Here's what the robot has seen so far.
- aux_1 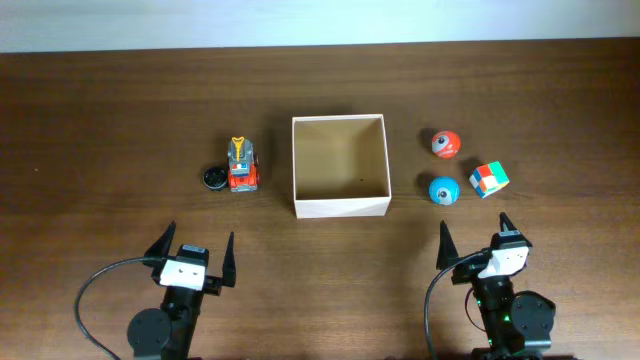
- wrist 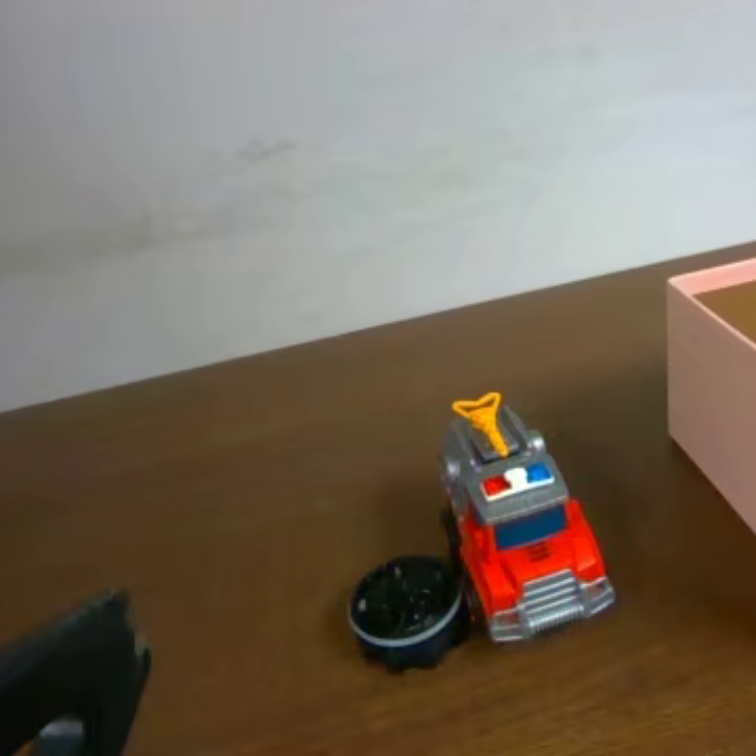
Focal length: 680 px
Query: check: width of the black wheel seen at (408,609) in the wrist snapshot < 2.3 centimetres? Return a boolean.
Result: false
